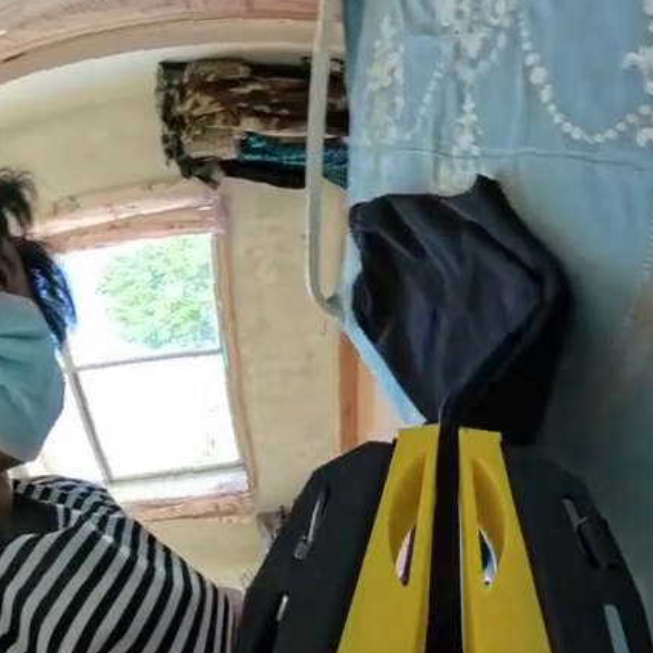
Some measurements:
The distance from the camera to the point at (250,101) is 1.5 m.
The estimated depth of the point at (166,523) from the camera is 3.0 m.
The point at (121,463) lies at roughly 3.0 m from the camera.
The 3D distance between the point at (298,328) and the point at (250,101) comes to 1.4 m.
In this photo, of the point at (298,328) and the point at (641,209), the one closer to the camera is the point at (641,209).
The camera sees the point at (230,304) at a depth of 2.6 m.
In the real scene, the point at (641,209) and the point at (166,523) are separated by 3.4 m, point to point.
